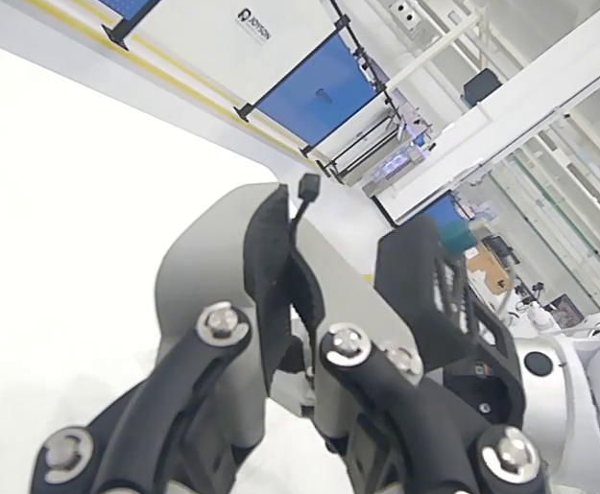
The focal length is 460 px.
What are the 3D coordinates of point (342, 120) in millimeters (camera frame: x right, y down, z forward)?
(459, -1364, 4896)

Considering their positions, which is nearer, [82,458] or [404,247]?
[82,458]

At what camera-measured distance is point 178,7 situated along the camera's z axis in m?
2.590

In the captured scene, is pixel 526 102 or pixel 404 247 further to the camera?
pixel 526 102

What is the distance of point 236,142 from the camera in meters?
3.486

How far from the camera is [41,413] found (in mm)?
248

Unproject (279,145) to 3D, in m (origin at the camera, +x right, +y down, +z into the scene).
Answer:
(-0.193, -1.008, 4.504)

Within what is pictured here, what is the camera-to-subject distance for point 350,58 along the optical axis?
13.350 feet

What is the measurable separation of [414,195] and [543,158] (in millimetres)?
1848

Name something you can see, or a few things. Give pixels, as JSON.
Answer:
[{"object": "zip tie", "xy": [308, 185]}]

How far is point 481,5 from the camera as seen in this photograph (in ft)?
17.551

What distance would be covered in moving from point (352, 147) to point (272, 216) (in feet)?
18.446

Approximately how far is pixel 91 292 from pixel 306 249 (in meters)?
0.273

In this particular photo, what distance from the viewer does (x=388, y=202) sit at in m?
5.957

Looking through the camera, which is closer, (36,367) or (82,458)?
(82,458)

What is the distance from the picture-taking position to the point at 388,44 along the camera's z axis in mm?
5451

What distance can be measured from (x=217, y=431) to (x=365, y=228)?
5.214 m

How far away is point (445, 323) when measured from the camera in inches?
7.24
